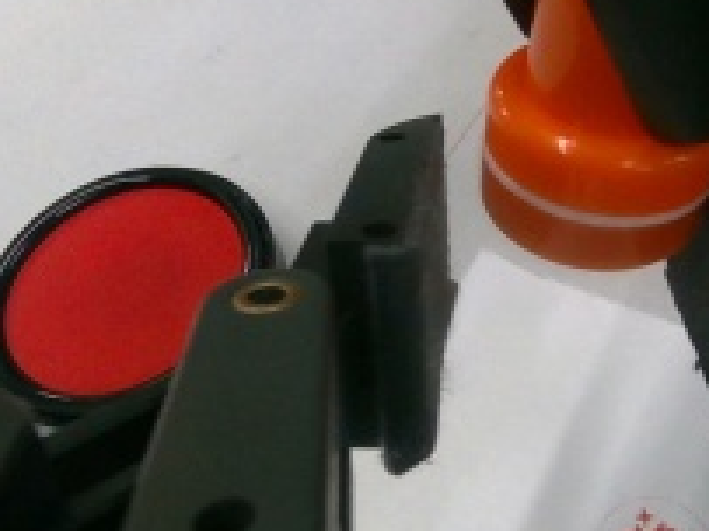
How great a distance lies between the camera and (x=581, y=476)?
0.152 m

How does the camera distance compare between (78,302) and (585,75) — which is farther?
(78,302)

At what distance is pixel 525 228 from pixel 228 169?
0.148 meters

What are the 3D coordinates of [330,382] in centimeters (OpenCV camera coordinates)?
(-0.2, 0.9, 6.2)

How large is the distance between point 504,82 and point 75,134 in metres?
0.185

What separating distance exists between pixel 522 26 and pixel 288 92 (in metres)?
0.156

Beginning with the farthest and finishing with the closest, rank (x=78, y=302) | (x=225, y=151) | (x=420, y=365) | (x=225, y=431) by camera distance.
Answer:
(x=225, y=151)
(x=78, y=302)
(x=420, y=365)
(x=225, y=431)

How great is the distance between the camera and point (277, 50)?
24.2 centimetres

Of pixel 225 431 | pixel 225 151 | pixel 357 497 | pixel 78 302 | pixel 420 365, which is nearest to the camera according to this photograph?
pixel 225 431

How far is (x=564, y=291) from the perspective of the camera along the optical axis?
6.91 inches

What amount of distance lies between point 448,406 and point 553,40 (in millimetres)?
110

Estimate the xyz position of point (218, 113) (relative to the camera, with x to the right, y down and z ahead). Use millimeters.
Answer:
(-38, -44, 232)

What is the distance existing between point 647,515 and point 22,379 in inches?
5.35

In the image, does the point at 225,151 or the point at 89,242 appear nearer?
the point at 89,242

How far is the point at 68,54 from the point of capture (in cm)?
26.1

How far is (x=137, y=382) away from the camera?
0.174 meters

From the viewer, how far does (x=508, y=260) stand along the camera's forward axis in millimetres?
184

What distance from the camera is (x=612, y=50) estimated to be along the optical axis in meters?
0.062

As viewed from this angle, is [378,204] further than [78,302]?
No

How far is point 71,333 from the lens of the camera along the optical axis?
0.610ft

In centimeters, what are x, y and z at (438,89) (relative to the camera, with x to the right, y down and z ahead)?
(2.5, -5.1, 22.0)

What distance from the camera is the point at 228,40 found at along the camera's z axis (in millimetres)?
250
